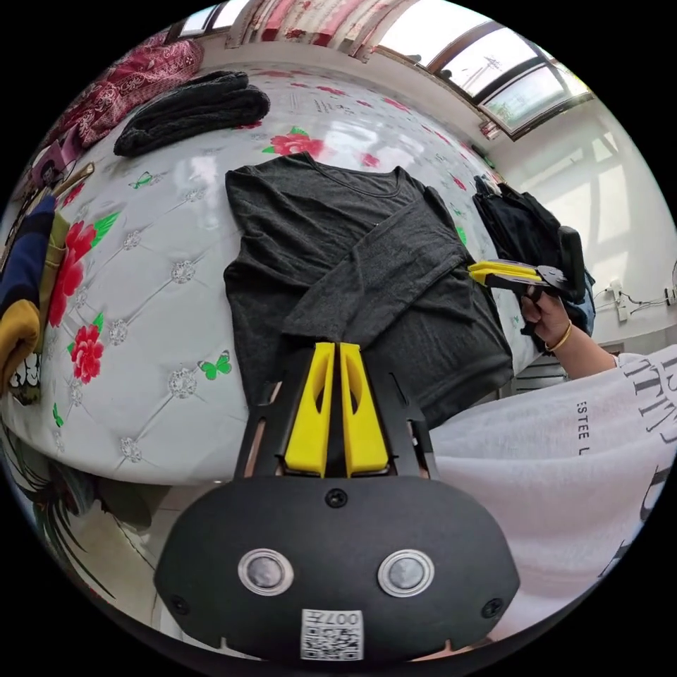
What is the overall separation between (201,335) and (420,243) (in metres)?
0.42

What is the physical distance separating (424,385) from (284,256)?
0.948 feet

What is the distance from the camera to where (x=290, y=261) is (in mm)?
257

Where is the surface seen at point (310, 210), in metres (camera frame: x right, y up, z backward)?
(-0.049, 0.218, -0.279)

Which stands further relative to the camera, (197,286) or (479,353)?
(479,353)

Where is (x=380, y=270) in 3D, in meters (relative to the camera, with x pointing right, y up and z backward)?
(0.065, 0.121, -0.309)

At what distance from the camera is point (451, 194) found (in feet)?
1.67

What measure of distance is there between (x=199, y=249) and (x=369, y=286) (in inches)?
10.19

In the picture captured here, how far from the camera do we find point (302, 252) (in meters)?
0.27

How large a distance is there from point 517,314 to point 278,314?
771 mm

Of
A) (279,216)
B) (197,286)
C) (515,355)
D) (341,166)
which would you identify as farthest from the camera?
(515,355)

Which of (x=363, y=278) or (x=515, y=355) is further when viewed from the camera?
(x=515, y=355)

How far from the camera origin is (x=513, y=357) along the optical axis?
0.47 m

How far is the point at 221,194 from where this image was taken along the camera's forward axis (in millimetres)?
237

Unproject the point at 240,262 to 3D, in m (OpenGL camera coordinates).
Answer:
(-0.123, 0.100, -0.213)

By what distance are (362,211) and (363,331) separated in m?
0.23

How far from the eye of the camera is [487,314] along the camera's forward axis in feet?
1.36

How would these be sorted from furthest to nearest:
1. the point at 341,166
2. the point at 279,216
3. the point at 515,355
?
the point at 515,355 > the point at 341,166 > the point at 279,216

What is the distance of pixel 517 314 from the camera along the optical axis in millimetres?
529

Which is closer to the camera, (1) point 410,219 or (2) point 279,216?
(2) point 279,216

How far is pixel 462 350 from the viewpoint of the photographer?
35.4cm

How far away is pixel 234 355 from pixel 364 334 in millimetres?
176

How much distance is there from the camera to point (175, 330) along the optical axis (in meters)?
0.20
